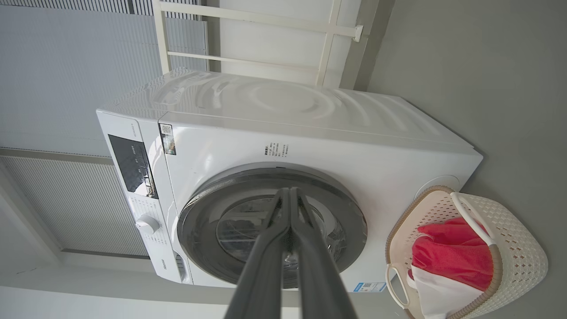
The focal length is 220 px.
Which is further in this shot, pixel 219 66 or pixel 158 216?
pixel 219 66

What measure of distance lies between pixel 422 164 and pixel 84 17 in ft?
5.524

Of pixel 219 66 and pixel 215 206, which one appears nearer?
pixel 215 206

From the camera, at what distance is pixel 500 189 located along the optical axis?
439mm

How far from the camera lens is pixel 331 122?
50.1cm

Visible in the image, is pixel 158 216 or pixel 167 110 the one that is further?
pixel 158 216

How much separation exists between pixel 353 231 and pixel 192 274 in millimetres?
534

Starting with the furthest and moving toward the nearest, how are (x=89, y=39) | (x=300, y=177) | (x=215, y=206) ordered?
(x=89, y=39) → (x=215, y=206) → (x=300, y=177)

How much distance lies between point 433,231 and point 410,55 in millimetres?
656

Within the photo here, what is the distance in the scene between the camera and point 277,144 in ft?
1.451

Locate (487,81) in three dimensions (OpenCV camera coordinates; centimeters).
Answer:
(47.8, -22.2, 48.5)

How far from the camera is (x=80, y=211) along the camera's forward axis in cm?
168.1

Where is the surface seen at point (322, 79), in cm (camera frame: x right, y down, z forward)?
(23.0, -55.1, 122.9)

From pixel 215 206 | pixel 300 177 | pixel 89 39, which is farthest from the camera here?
pixel 89 39

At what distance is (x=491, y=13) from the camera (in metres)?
0.472

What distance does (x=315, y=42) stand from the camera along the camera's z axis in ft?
3.970

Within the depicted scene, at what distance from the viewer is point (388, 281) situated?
1.813 feet

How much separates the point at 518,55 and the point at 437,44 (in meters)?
0.287

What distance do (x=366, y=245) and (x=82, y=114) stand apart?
1.770 m

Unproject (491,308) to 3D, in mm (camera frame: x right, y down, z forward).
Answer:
(355, 222, 346)

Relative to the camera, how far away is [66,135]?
141.1 cm

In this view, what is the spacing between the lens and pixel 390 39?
94.5 centimetres

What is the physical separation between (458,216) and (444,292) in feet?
0.638
